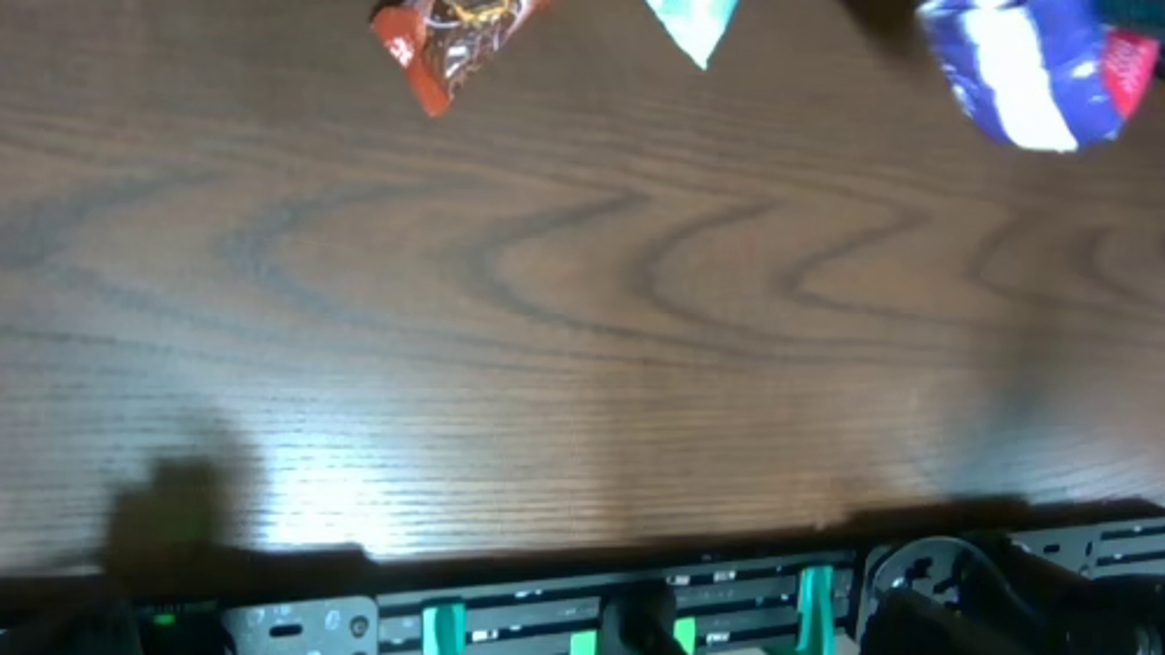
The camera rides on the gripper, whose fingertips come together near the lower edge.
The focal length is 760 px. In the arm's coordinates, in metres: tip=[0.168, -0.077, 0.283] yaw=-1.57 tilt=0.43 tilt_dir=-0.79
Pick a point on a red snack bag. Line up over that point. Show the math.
Red snack bag: at (443, 31)
Going straight down, the gripper lands at: (312, 336)
Offset right in the image ≈ 0.061 m
Offset up in the image ≈ 0.143 m
Image right, in the arm's axes = (cos(yaw), sin(yaw)) = (cos(-1.57), sin(-1.57)) = (0.001, -1.000)
Image up, in the arm's axes = (-sin(yaw), cos(yaw)) = (1.000, 0.001)
Move = offset right · image right + offset up · image up = 0.061 · (0.001, -1.000) + 0.143 · (1.000, 0.001) = (0.143, -0.061) m
Target = tip + move = (0.168, -0.077) + (0.143, -0.061) = (0.311, -0.138) m
Distance to move = √(0.143² + (-0.061)²) = 0.155 m
Lined up to begin with (within 0.02 m)? 0.155 ≥ 0.02, so no
